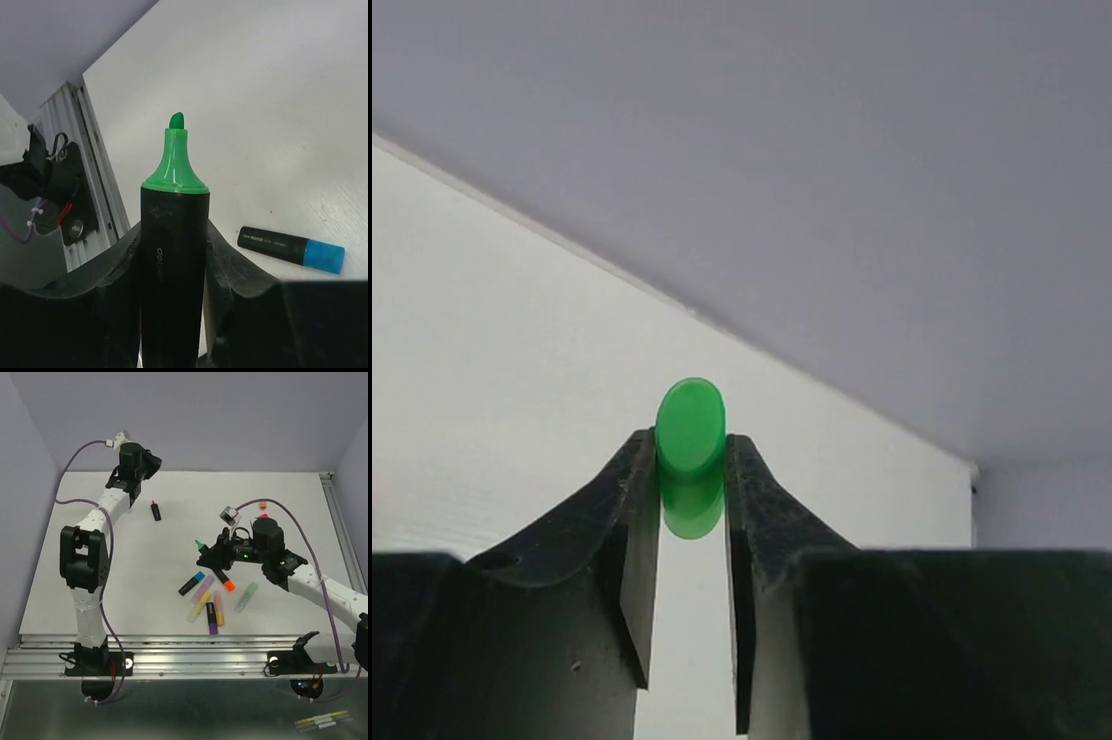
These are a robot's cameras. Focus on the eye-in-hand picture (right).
lens-to-spot at 496,467 distance (centimeters) = 32.7
lens-to-spot at 916,160 distance (centimeters) = 28.6
lens-to-spot at 949,343 distance (centimeters) = 46.7
lens-to-spot at 595,197 distance (centimeters) = 34.2
lens-to-spot at 419,254 distance (centimeters) = 31.5
lens-to-spot at 697,419 distance (centimeters) = 13.4
depth reading for the spot at 770,329 (centimeters) = 48.0
